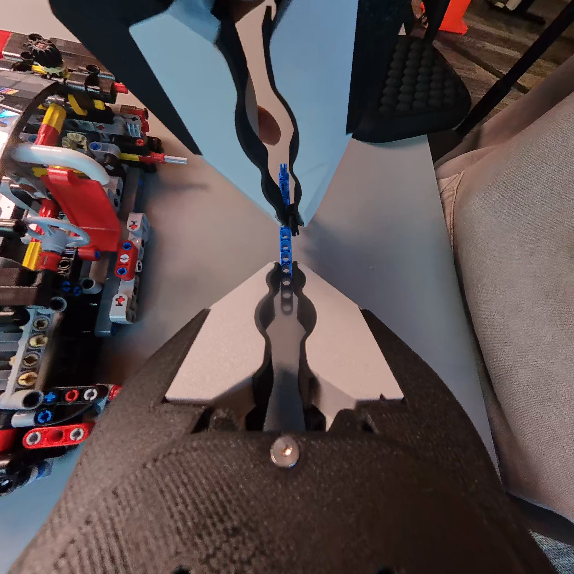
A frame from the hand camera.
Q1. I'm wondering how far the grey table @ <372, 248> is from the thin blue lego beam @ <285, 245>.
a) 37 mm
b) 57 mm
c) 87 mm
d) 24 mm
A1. c

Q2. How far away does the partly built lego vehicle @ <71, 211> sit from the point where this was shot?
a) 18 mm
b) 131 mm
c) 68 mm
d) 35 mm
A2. b

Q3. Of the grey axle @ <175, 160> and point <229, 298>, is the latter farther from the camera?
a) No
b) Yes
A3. a

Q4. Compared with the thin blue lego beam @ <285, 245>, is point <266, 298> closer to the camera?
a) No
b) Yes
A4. b

